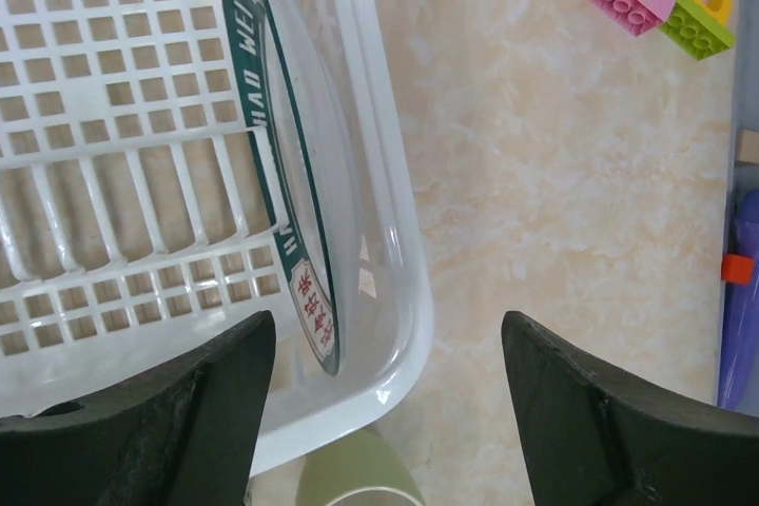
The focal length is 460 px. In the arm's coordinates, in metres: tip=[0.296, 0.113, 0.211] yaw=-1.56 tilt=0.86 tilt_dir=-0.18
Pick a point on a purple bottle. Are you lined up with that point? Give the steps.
Purple bottle: pixel (755, 285)
Going straight down, the gripper lands at: (359, 295)
Error right in the image ≈ 0.396 m
Error up in the image ≈ -0.014 m, ignoring height (the point only appears above the landing spot because of the viewpoint)
Image right, in the arm's axes = (cos(yaw), sin(yaw)) = (cos(-1.56), sin(-1.56)) = (0.011, -1.000)
Image up, in the arm's axes = (-sin(yaw), cos(yaw)) = (1.000, 0.011)
Move = error right × image right + error up × image up = 0.396 × (0.011, -1.000) + (-0.014) × (1.000, 0.011) = (-0.010, -0.396) m
New position = tip + move = (0.296, 0.113) + (-0.010, -0.396) = (0.286, -0.283) m
Distance to move = √((-0.010)² + (-0.396)²) = 0.396 m
Lined up (within 0.02 m)? 0.396 ≥ 0.02, so no
